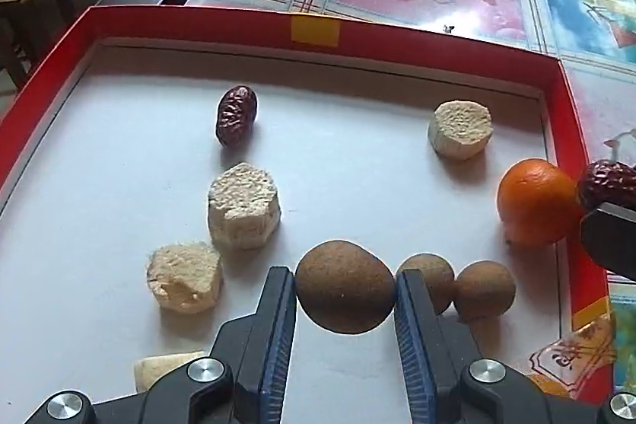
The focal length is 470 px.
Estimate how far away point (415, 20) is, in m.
0.280
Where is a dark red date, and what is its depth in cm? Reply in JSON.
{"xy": [236, 110], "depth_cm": 19.8}
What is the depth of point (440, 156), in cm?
20.7
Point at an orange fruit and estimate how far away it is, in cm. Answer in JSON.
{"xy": [536, 196], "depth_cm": 16.3}
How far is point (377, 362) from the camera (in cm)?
15.2
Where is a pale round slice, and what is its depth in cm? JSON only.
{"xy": [460, 127], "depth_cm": 20.0}
